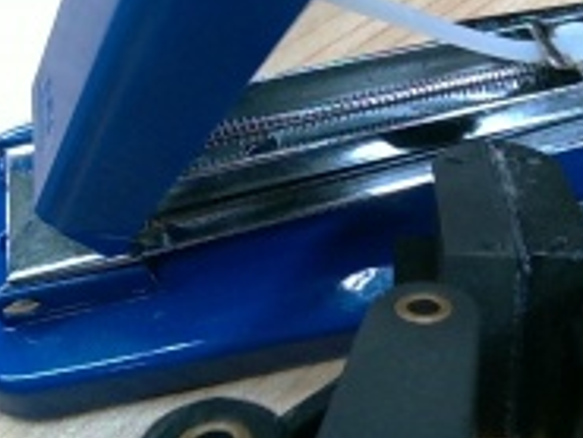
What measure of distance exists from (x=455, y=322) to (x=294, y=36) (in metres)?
0.104

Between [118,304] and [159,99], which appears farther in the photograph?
[118,304]

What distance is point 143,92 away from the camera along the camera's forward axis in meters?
0.075

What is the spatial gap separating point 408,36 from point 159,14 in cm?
9.6

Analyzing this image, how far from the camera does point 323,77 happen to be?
10.2 centimetres

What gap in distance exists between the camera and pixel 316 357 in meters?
0.109

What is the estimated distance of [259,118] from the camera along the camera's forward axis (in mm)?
102

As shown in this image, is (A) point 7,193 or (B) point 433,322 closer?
(B) point 433,322

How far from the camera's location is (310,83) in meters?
0.102

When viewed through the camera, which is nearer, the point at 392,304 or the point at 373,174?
the point at 392,304

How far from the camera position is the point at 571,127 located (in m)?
0.103

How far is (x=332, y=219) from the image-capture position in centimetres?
10.8

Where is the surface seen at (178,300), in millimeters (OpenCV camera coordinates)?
(-16, 12, 107)

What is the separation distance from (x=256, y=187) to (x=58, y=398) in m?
0.041

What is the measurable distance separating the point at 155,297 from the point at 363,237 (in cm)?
3.2

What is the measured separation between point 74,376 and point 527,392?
6.5 cm

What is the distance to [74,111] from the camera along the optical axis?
0.082 meters

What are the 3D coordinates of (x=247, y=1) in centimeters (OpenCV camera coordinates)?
(-0.4, -2.0, 6.4)

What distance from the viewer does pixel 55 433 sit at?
0.359ft

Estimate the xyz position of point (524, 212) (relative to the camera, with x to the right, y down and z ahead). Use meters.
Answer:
(0.026, -0.001, 0.073)

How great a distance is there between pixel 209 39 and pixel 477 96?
47 millimetres
